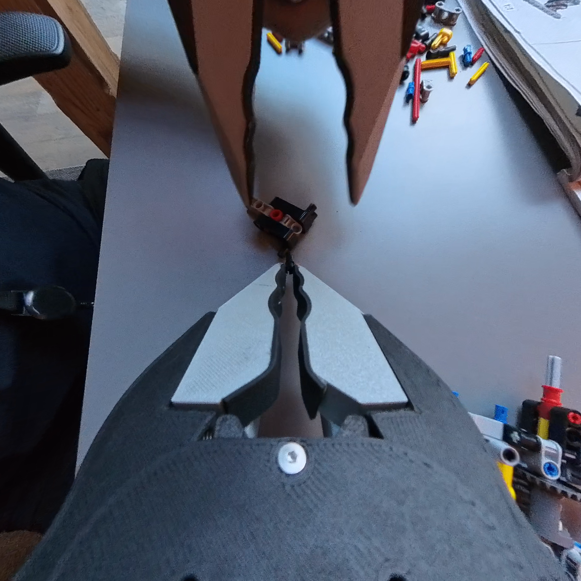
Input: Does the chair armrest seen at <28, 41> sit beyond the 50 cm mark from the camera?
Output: nope
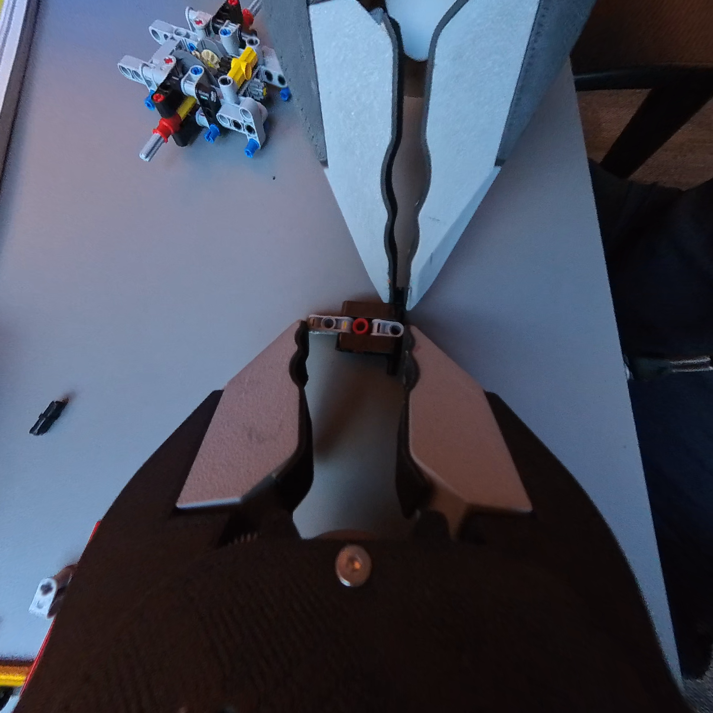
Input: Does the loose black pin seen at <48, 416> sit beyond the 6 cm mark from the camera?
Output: yep
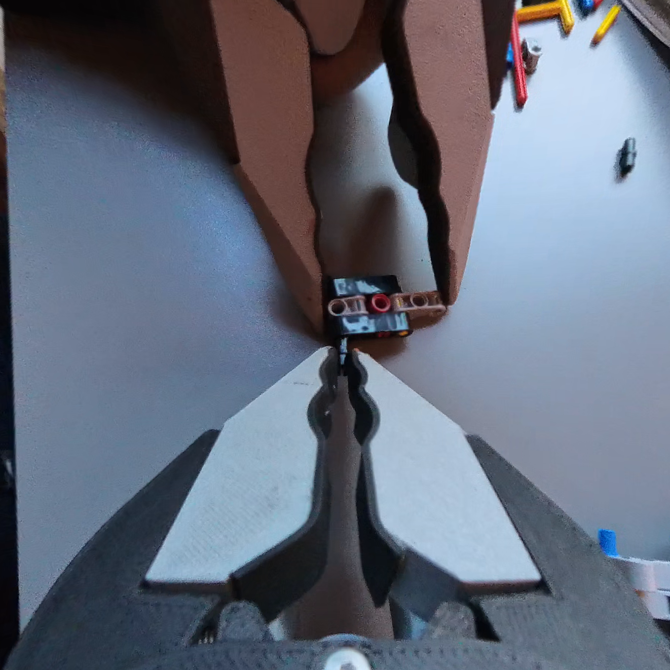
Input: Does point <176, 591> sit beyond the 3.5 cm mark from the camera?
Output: yep
